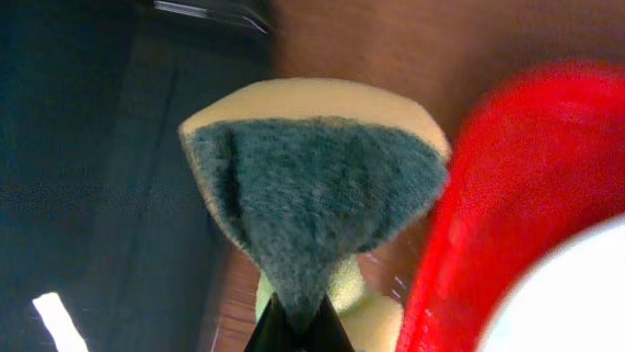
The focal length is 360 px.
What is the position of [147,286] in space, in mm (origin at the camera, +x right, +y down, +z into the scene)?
(-91, 61, 190)

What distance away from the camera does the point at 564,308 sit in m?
0.175

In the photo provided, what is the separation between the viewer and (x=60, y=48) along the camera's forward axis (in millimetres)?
189

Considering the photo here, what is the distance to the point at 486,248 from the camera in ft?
0.583

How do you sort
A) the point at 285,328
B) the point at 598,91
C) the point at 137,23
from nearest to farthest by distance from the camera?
the point at 285,328, the point at 598,91, the point at 137,23

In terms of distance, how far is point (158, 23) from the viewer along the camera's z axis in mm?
183

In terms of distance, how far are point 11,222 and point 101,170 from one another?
0.205 feet

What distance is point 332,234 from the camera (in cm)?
7.5

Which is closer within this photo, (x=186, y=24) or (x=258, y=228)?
(x=258, y=228)

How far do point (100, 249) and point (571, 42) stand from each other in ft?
0.866

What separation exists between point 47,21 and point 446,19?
0.210m

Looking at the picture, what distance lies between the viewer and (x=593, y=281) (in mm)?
173

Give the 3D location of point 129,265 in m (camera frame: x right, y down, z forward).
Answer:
(-0.100, 0.049, 0.191)

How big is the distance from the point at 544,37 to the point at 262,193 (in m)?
0.173

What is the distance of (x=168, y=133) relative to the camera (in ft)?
0.611

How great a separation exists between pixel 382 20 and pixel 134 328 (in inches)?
8.30

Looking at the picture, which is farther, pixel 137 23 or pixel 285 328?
pixel 137 23

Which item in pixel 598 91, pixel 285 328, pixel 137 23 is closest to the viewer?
pixel 285 328

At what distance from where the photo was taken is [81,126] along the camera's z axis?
190mm

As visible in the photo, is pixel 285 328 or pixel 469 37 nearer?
pixel 285 328

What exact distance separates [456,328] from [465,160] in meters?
0.085

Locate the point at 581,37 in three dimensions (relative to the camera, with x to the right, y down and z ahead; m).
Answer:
(0.129, -0.066, 0.173)

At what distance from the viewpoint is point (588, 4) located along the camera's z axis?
17.2 centimetres
